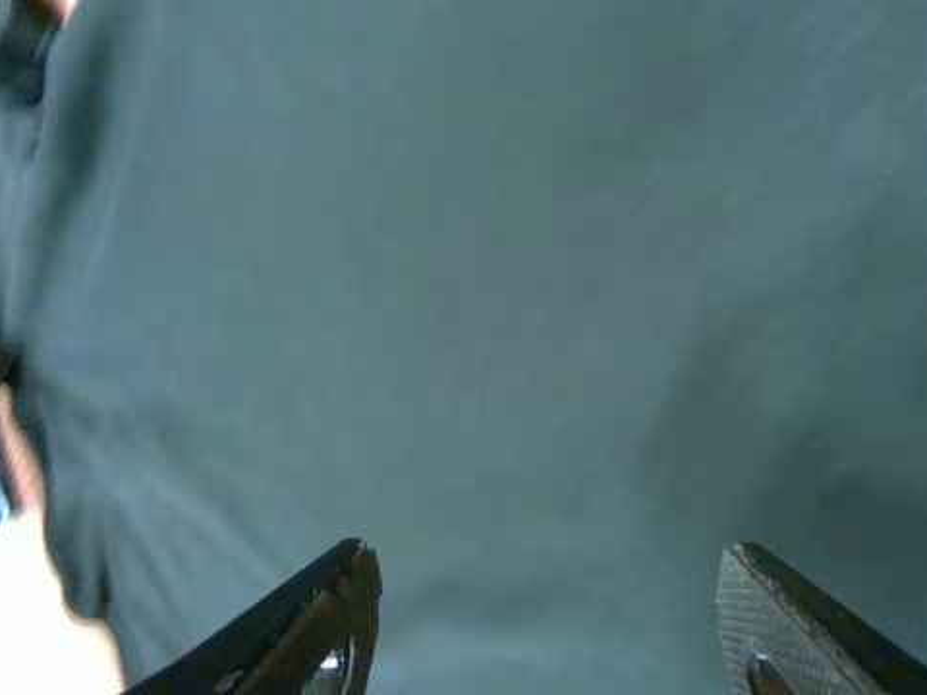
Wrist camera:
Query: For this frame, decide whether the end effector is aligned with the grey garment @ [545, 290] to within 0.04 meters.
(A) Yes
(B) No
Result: A
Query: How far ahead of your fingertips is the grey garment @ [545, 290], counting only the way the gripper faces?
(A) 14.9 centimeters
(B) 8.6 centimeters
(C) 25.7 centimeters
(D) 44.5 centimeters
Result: B
